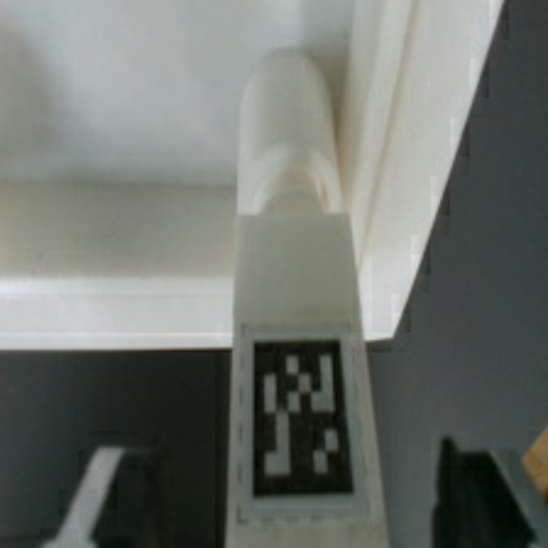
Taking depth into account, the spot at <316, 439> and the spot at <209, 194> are 9 centimetres apart.
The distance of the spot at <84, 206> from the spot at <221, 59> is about 6 centimetres.
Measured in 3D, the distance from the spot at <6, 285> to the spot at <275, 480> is 11 centimetres.
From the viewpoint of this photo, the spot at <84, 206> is 15 centimetres away.
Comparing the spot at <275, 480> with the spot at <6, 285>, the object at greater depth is the spot at <6, 285>.
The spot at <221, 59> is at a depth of 13 centimetres.
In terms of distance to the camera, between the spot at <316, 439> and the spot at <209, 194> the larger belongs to the spot at <209, 194>.
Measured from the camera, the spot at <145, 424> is 24 centimetres away.
